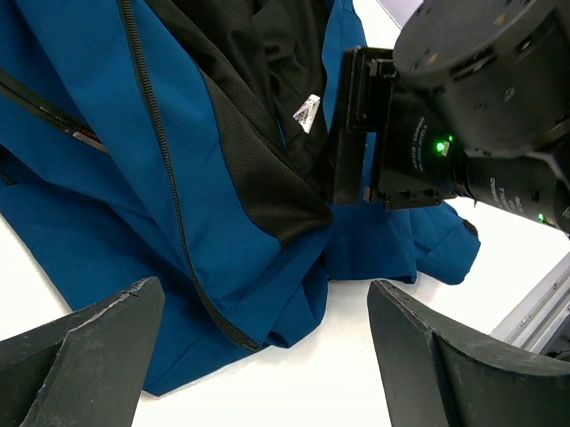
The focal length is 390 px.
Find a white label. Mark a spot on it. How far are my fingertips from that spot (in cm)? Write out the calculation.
Where the fingertips would meet: at (263, 288), depth ≈ 14.9 cm
White label: at (307, 112), depth ≈ 36.1 cm
Ahead = object depth − fingertip depth = 36.1 − 14.9 = 21.2 cm
Right of the fingertips ≈ 3.3 cm
Down from the fingertips ≈ -13.8 cm
Distance = √(ahead² + right² + down²) = √(21.2² + 3.3² + (-13.8)²) = 25.5 cm
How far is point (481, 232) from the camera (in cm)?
49.0
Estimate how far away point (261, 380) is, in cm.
31.4
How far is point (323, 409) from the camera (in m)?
0.32
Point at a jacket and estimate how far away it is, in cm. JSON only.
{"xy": [95, 190], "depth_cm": 28.5}
